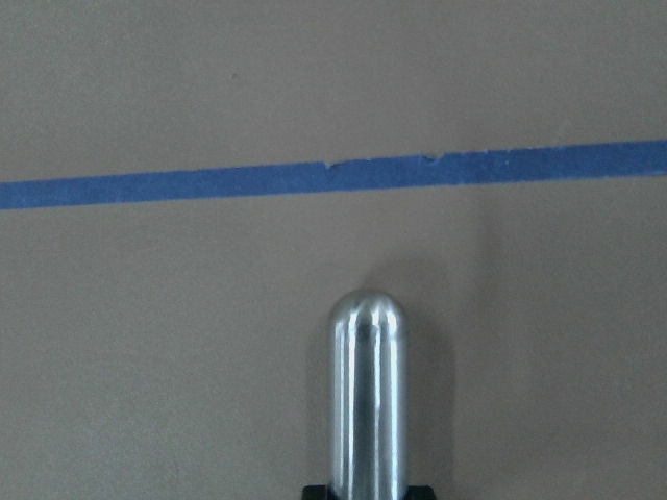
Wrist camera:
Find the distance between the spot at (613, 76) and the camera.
13.6 cm
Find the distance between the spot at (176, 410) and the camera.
17.5 cm
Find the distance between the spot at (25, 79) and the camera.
17.1 cm
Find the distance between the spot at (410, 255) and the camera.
15.3 cm
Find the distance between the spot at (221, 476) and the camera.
17.5 cm
